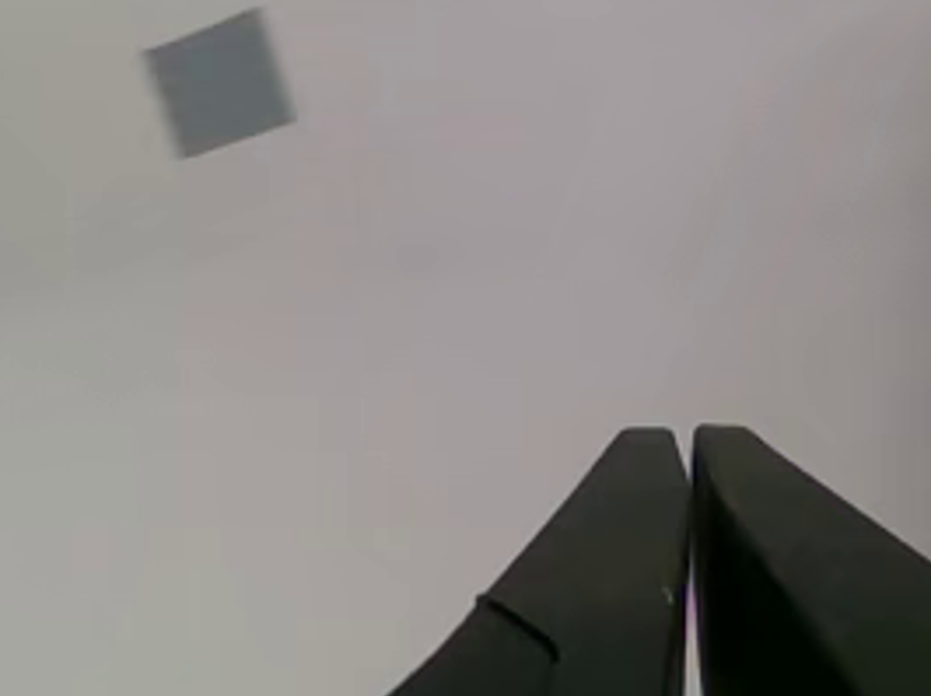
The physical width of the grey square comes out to 22mm.
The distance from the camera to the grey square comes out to 260mm.
